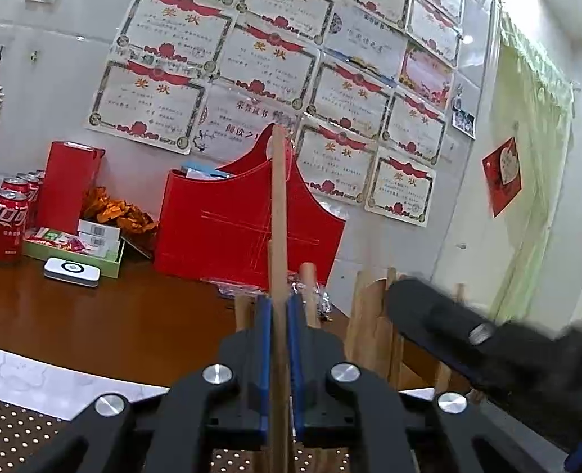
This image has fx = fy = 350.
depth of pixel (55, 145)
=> 577 millimetres
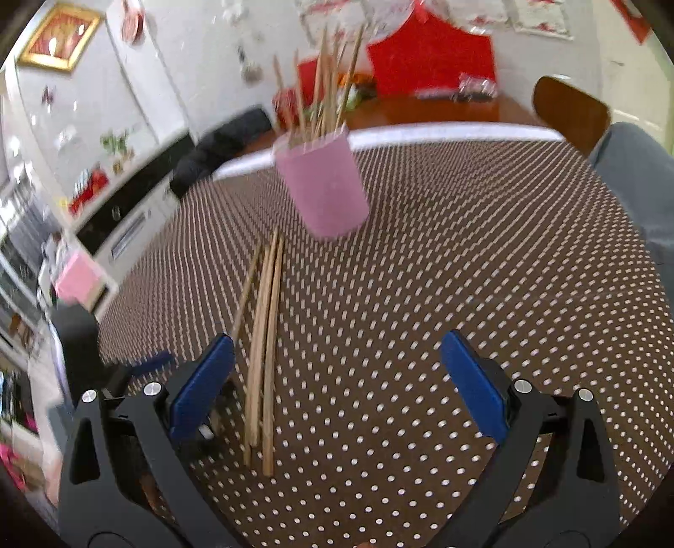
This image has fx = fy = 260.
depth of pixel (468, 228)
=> 244 millimetres
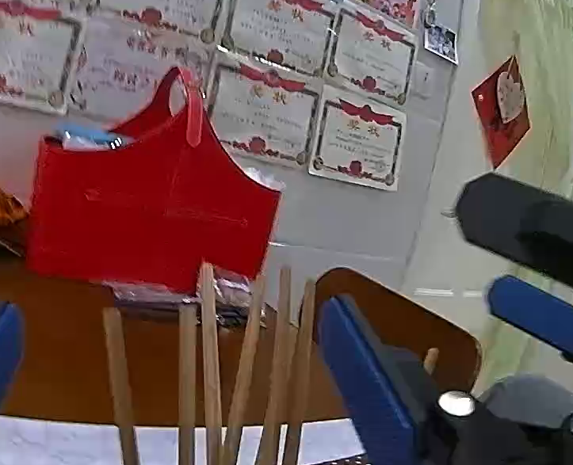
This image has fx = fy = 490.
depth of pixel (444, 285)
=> 1682 millimetres
